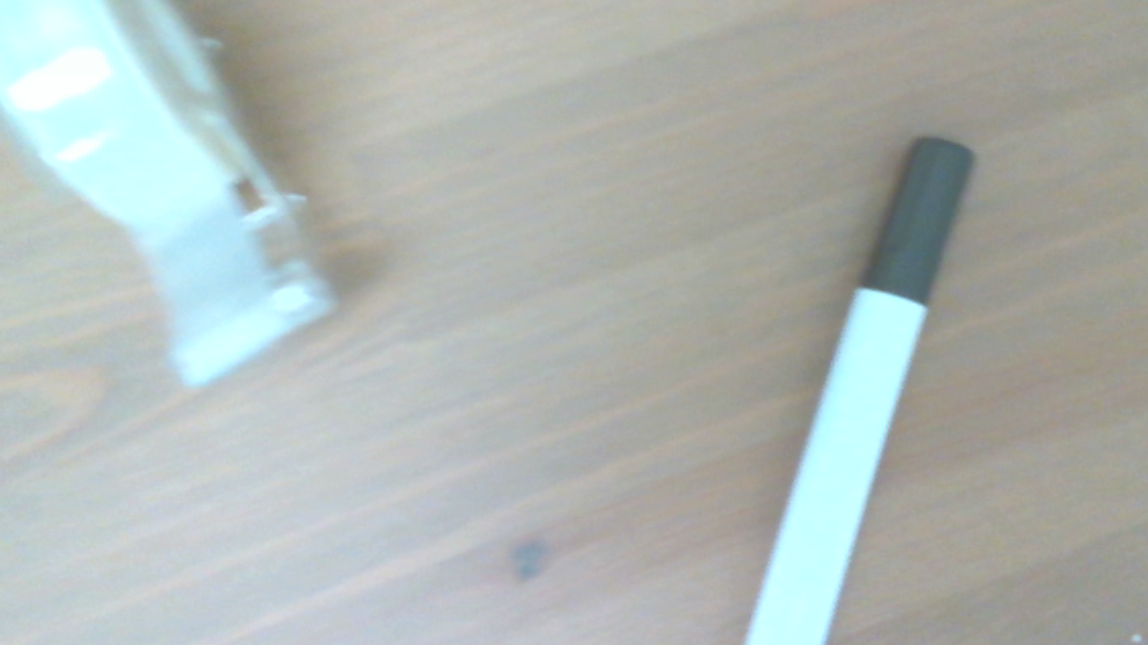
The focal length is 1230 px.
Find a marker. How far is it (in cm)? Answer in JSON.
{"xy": [888, 310], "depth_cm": 28.0}
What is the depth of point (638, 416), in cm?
28.5
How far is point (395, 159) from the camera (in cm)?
28.9
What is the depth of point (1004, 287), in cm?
30.0
